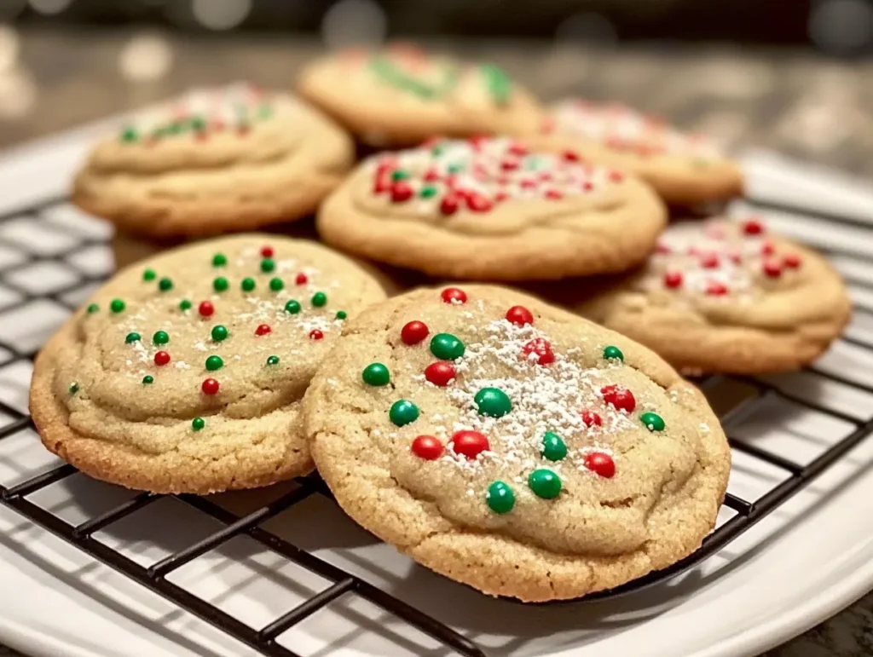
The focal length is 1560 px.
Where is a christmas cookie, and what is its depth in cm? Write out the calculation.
Pixel: (516, 442)
Opposite edges: (310, 387), (719, 505)
Apparent span = √((719 − 310)² + (505 − 387)²) = 426 px
True span ≈ 7.6 cm
Distance = focal length × true span / apparent span = 1560 × 7.6 / 426 = 27.8 cm
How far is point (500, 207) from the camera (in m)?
0.343
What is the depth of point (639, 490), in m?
0.274
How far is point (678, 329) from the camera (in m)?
0.336
